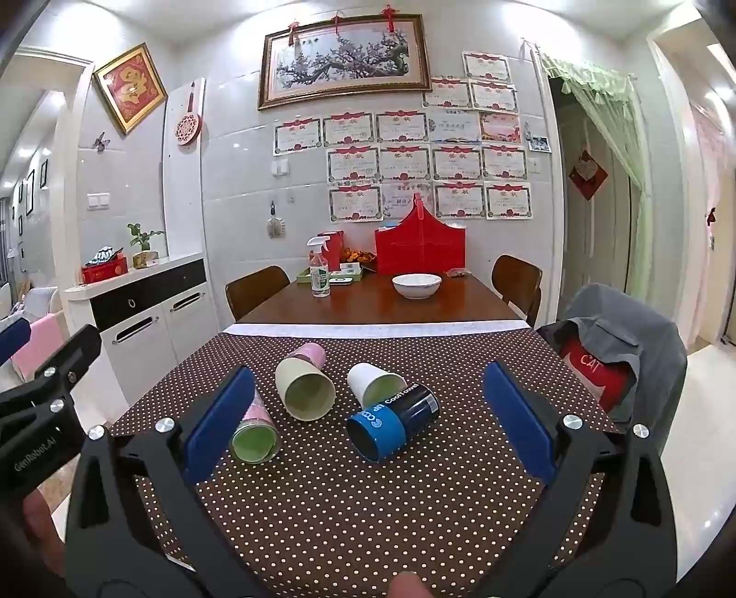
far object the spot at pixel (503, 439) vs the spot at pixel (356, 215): the spot at pixel (356, 215)
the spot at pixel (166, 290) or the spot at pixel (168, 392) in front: the spot at pixel (168, 392)
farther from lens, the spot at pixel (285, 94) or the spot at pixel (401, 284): the spot at pixel (285, 94)
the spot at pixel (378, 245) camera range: 4 feet
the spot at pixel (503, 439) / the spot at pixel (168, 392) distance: 2 feet
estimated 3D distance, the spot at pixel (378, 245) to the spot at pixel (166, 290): 4 feet
